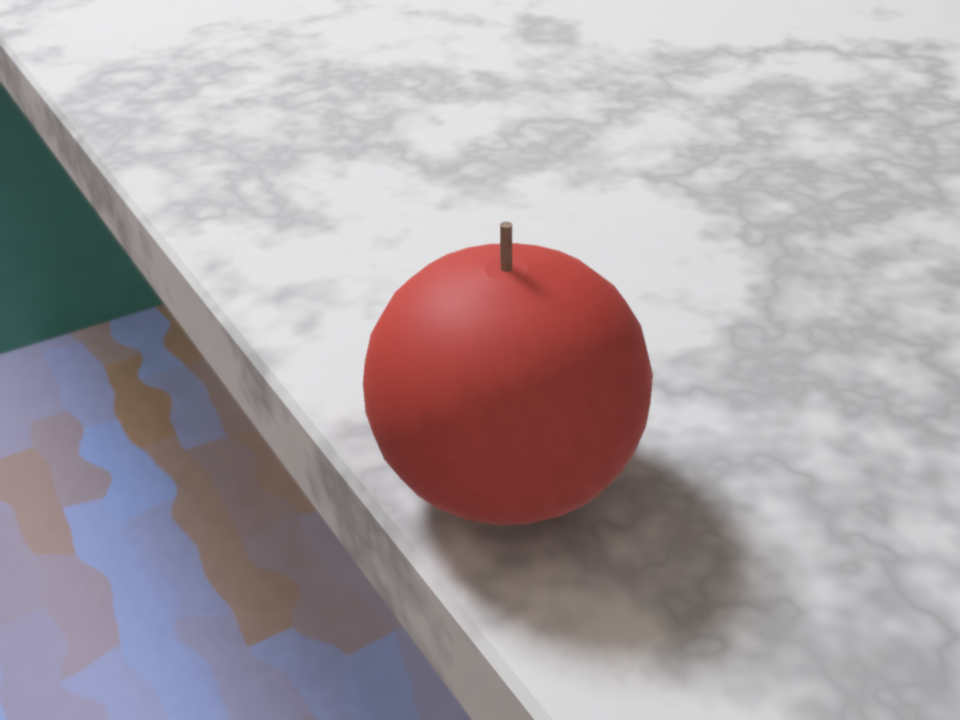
The spot at pixel (x=357, y=649) sits 1199 mm from the camera.
The distance from the camera to the spot at pixel (x=868, y=58) minus the distance to the spot at pixel (x=426, y=256) comes out to 121 mm.
In this photo, of the spot at pixel (x=477, y=714) and the spot at pixel (x=616, y=186), the one closer to the camera is the spot at pixel (x=477, y=714).
From the lens, the spot at pixel (x=673, y=447) is about 283 mm away.
The estimated depth of the spot at pixel (x=290, y=106) from the camera is 451 mm.
